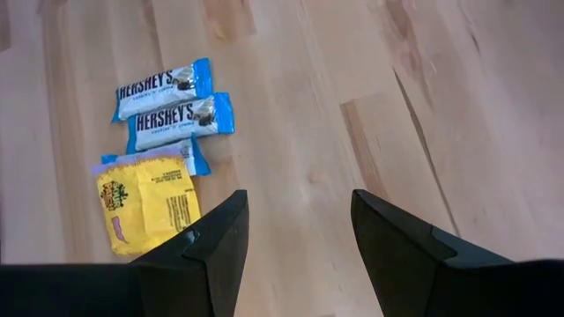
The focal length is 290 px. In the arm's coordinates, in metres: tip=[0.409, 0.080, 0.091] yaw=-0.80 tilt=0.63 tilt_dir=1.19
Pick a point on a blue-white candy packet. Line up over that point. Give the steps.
Blue-white candy packet: at (182, 84)
Where the gripper would land: (334, 212)
Gap right in the image ≈ -0.113 m
Gap up in the image ≈ 0.099 m
Image right, in the arm's axes = (cos(yaw), sin(yaw)) = (cos(-0.80), sin(-0.80)) = (0.697, -0.717)
Image up, in the arm's axes = (-sin(yaw), cos(yaw)) = (0.717, 0.697)
Move = gap right × image right + gap up × image up = -0.113 × (0.697, -0.717) + 0.099 × (0.717, 0.697) = (-0.008, 0.150) m
New position = tip + move = (0.409, 0.080) + (-0.008, 0.150) = (0.401, 0.230) m
Distance to move = √((-0.008)² + 0.150²) = 0.150 m
Lined up already (within 0.02 m)? 0.150 ≥ 0.02, so no
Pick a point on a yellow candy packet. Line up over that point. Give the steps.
Yellow candy packet: at (145, 186)
Where the gripper would land: (334, 212)
Gap right in the image ≈ -0.137 m
Gap up in the image ≈ 0.019 m
Image right, in the arm's axes = (cos(yaw), sin(yaw)) = (cos(-0.80), sin(-0.80)) = (0.697, -0.717)
Image up, in the arm's axes = (-sin(yaw), cos(yaw)) = (0.717, 0.697)
Move = gap right × image right + gap up × image up = -0.137 × (0.697, -0.717) + 0.019 × (0.717, 0.697) = (-0.082, 0.111) m
New position = tip + move = (0.409, 0.080) + (-0.082, 0.111) = (0.327, 0.191) m
Distance to move = √((-0.082)² + 0.111²) = 0.138 m
Lined up already (within 0.02 m)? 0.138 ≥ 0.02, so no
